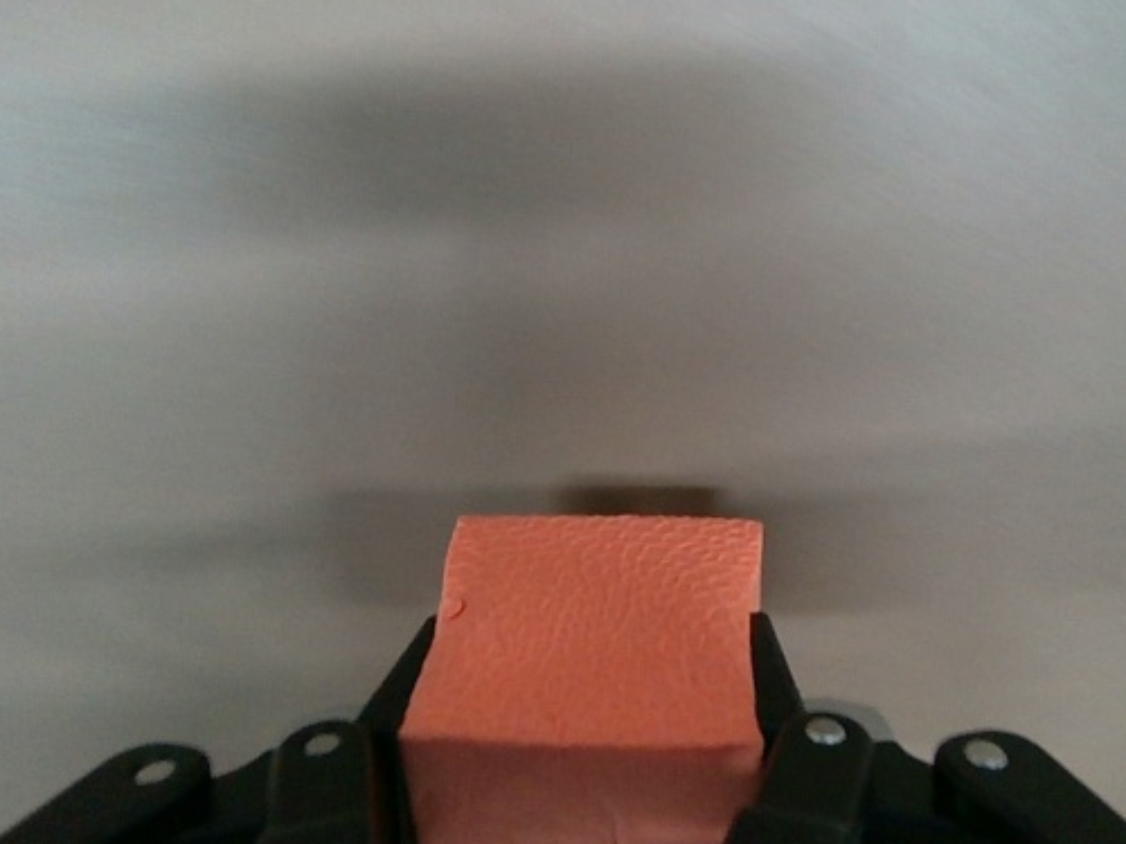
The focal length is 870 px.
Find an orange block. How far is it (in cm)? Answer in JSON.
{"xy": [584, 737], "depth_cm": 12.0}
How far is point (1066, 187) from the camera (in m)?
0.169
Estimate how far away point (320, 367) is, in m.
0.190
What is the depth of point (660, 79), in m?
0.169
